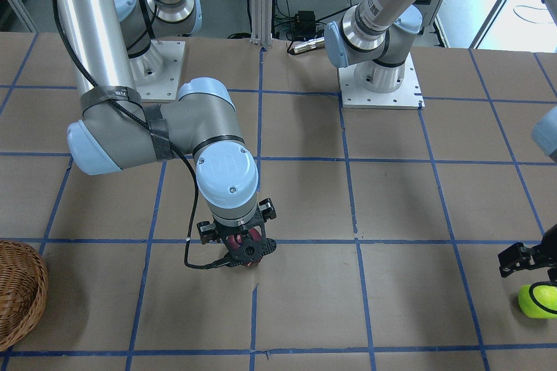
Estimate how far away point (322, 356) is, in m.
0.738
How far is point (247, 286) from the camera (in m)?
0.798
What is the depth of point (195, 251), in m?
0.835
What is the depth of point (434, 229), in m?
0.895
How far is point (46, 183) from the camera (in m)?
0.902
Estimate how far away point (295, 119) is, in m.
1.042
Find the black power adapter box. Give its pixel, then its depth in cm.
(302, 24), 223.9 cm
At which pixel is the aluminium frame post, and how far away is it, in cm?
(261, 29), 114.5 cm
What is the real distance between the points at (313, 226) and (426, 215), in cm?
29.2
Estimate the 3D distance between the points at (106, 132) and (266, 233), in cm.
47.7
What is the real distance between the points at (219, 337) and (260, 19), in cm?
91.1
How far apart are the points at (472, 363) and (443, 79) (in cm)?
83.1
